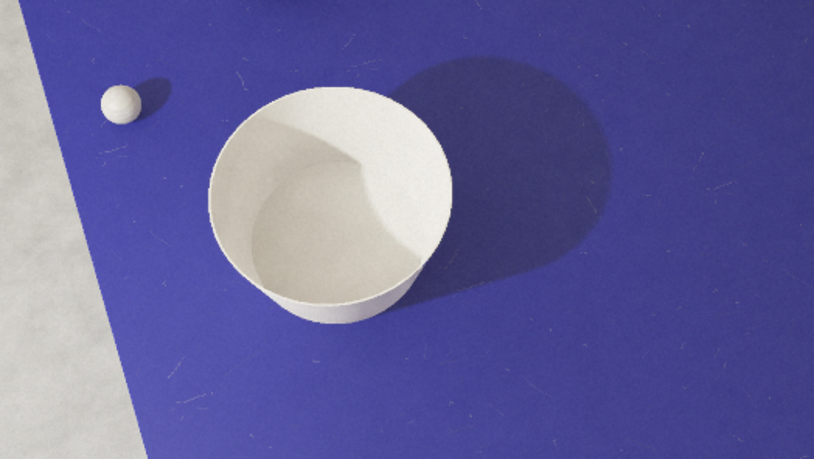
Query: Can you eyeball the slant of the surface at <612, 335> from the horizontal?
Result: 0 deg
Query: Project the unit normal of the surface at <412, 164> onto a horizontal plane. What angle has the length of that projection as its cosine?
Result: 11 deg
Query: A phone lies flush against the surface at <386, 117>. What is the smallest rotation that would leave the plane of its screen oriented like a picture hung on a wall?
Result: 10 deg
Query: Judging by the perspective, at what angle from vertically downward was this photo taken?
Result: 24 deg
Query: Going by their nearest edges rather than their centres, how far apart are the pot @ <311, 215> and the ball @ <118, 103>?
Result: 155 mm
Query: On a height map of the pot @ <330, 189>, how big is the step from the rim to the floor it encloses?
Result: 107 mm
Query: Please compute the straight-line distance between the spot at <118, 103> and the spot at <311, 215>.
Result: 226 mm
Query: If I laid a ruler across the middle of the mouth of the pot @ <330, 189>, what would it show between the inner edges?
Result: 209 mm
